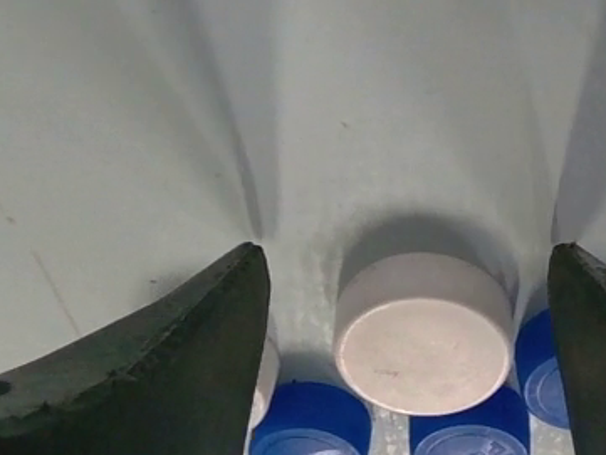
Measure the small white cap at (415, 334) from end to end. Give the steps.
Physical size ≈ 3.7 cm
Edge pixels: (334, 334), (509, 334)
Apparent size = 509 − 334 = 175 px
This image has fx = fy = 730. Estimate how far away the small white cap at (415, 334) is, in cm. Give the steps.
Depth = focal length × physical size / apparent size = 730 × 3.7 / 175 = 15.4 cm
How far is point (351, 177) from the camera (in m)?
0.14
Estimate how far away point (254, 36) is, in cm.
12.9
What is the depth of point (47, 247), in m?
0.16
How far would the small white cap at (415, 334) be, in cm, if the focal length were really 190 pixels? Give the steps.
Depth = focal length × physical size / apparent size = 190 × 3.7 / 175 = 4.0 cm
